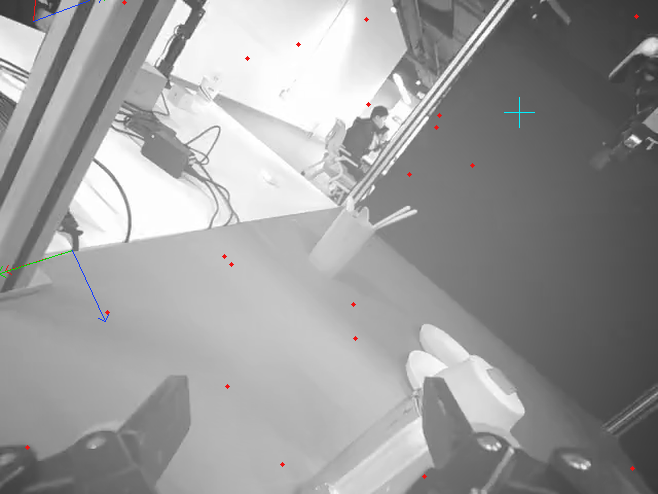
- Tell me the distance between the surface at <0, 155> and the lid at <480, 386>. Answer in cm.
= 36.7
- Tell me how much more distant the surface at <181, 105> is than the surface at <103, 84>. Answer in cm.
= 90.3
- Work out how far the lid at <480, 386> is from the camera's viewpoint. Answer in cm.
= 27.6
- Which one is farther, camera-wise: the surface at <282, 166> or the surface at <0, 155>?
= surface at <282, 166>
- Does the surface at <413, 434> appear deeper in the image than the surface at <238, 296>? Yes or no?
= no
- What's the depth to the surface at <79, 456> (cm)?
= 9.2
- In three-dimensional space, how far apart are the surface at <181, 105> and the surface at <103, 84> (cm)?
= 100.1
